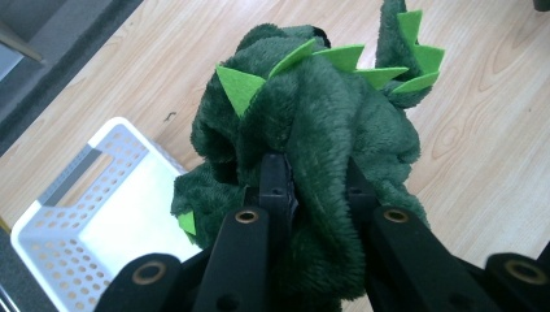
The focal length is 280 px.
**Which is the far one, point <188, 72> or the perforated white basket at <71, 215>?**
Point <188, 72> is the more distant one.

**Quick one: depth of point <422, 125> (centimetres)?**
About 32.4 cm.

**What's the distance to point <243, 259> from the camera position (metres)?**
About 0.057 m from the camera.

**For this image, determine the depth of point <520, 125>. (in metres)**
0.306 m, roughly.

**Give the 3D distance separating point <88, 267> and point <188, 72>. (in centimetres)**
Straight line: 27.3 cm.

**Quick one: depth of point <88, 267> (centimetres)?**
I'd say 32.7 cm.

